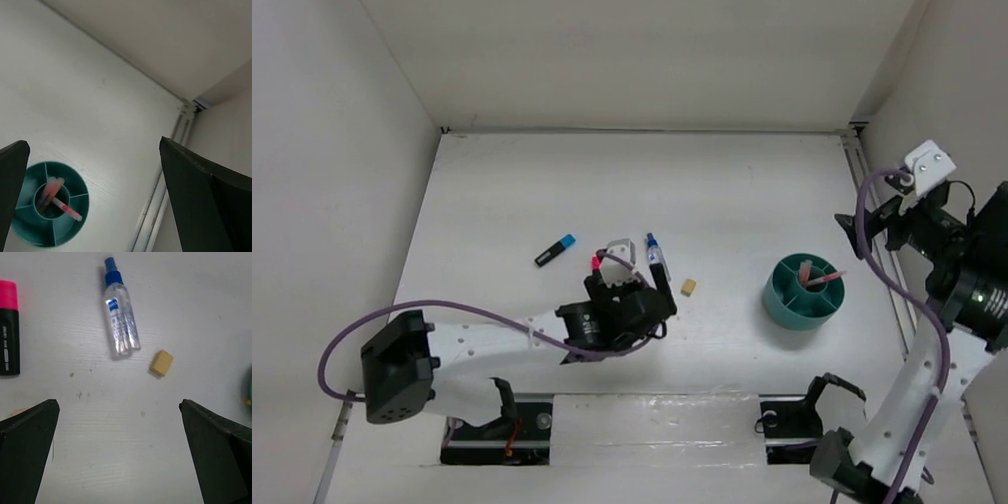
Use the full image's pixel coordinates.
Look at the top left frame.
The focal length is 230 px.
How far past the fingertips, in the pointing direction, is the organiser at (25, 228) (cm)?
2.3
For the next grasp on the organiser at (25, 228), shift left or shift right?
left
